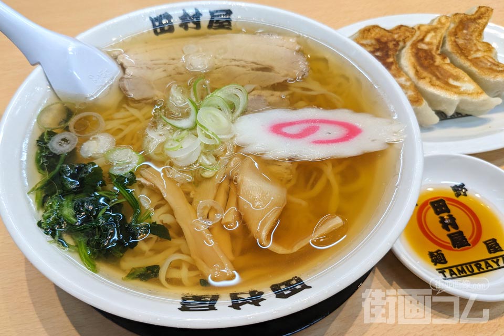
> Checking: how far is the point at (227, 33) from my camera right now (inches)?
10.1 in from the camera.
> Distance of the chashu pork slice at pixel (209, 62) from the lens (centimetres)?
It's roughly 24.6 cm from the lens.
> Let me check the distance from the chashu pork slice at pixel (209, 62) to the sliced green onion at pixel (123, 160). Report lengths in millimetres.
About 80 mm, straight-line.
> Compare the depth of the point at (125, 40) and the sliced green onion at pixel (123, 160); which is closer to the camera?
The sliced green onion at pixel (123, 160) sits closer.
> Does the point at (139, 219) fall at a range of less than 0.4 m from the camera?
yes
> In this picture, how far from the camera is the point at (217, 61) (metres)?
It's 0.247 m away.
